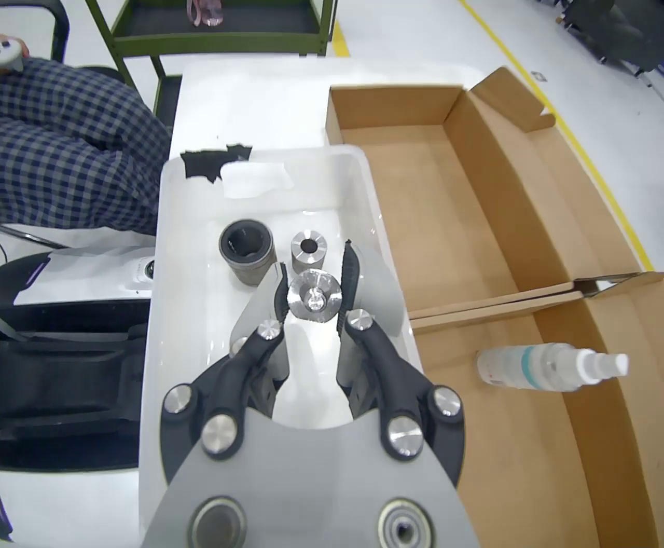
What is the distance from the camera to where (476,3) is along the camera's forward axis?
2.167 m

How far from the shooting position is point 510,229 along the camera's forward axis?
316 mm

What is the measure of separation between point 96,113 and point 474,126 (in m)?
0.698

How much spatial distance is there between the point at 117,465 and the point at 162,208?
1.616 feet

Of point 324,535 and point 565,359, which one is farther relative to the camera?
point 565,359

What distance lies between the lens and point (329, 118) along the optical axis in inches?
14.16

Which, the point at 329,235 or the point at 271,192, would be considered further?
the point at 329,235

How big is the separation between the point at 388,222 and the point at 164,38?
857 millimetres

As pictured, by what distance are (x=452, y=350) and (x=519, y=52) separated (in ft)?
9.408

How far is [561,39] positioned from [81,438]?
4336mm

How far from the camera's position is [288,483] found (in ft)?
0.164

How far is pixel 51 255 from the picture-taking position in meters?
0.523

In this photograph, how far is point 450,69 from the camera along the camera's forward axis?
48.3 cm

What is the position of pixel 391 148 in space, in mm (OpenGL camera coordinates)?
(107, 184, -385)

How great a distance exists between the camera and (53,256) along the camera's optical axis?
1.714 feet

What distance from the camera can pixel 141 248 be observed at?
0.552 meters

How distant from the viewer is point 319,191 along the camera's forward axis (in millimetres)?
306

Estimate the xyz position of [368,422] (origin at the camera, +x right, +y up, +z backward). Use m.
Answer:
(0.011, -0.040, -0.061)

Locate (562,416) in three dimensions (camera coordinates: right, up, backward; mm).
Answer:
(277, -177, -261)

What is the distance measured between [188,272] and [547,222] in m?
0.430

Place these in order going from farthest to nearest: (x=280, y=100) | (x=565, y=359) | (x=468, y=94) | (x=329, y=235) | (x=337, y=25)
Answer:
(x=337, y=25), (x=280, y=100), (x=468, y=94), (x=329, y=235), (x=565, y=359)

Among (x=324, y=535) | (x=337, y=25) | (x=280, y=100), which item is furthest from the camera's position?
(x=337, y=25)

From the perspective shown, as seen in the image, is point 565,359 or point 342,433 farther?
point 565,359
